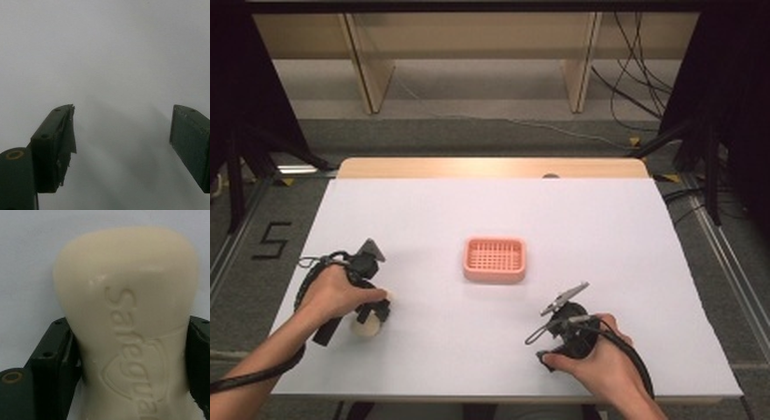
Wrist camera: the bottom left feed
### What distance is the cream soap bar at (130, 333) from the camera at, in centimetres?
approx. 7.7 centimetres

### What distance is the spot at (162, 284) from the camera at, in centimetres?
approx. 7.3 centimetres

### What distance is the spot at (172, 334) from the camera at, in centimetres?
approx. 7.9 centimetres

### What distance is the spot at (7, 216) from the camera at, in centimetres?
approx. 9.6 centimetres

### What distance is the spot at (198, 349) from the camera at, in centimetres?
approx. 8.1 centimetres

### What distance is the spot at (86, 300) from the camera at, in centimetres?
approx. 7.6 centimetres

